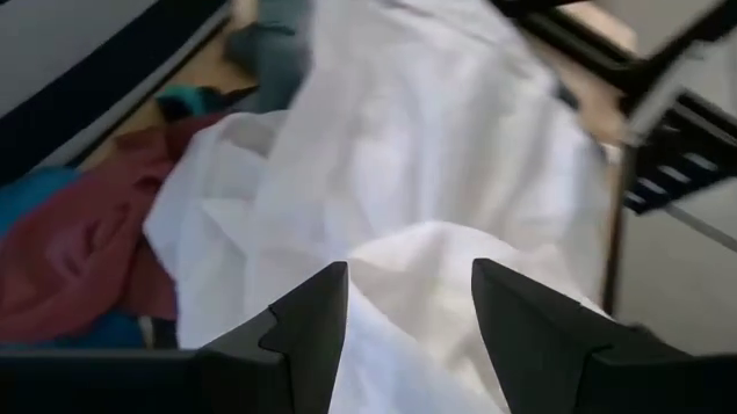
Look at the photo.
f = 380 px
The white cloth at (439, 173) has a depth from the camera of 18.4 centimeters.
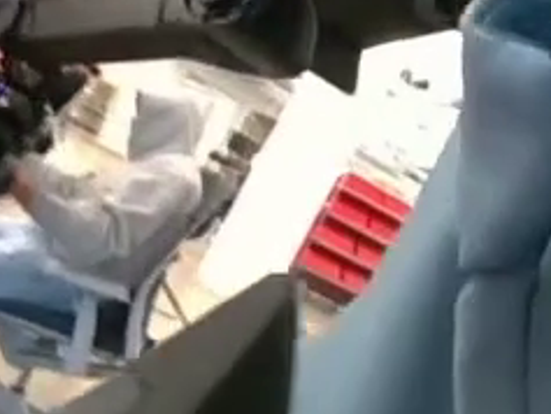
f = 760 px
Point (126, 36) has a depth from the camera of 43.4 centimeters.
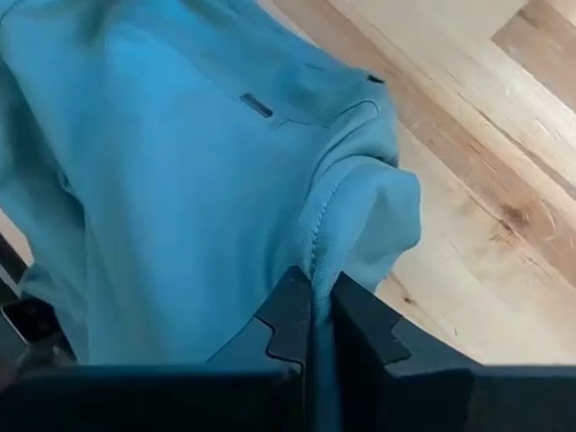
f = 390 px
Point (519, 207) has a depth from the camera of 28.6 centimeters.
